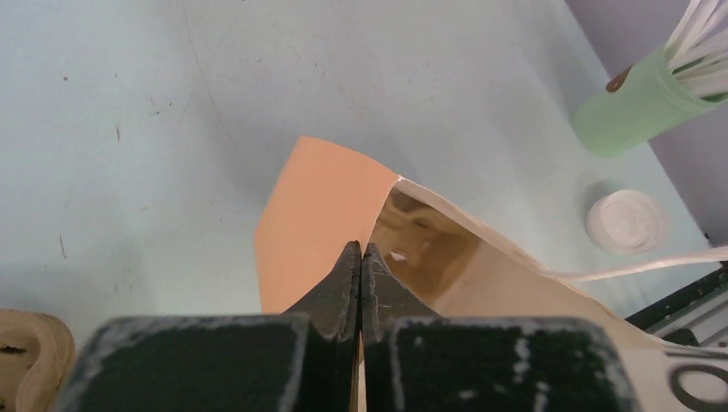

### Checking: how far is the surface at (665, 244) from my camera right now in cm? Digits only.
57.2

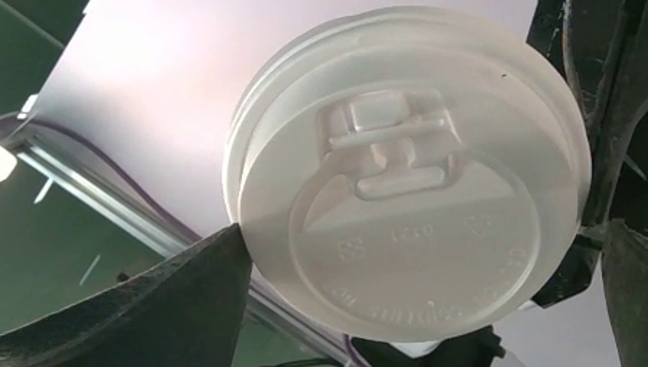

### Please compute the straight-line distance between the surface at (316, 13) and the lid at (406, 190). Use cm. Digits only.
70.2

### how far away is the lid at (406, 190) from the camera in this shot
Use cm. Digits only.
13.2

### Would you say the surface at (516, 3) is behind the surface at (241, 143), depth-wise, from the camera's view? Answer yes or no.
yes

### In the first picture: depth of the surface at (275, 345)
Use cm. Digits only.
3.2

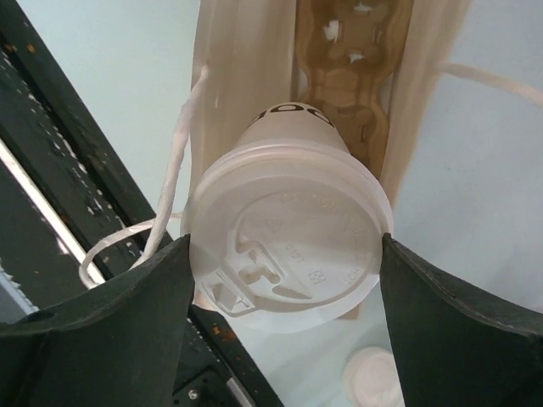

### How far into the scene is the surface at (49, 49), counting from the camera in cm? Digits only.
38.0

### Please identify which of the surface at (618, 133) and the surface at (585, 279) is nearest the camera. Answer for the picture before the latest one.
surface at (618, 133)

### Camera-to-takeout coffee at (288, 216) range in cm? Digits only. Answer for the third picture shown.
13.2

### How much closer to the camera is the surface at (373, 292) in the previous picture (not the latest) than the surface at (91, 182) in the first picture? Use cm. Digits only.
25.9

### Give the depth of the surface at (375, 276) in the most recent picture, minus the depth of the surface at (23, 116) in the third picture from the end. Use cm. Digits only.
-26.7

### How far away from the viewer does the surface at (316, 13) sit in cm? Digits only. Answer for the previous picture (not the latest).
79.9

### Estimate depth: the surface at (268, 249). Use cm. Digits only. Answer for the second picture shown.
14.5

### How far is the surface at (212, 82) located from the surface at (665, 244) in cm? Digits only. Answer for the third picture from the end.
71.2

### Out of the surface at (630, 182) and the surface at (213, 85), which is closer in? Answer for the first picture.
surface at (213, 85)

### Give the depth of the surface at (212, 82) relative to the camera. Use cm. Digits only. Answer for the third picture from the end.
48.0

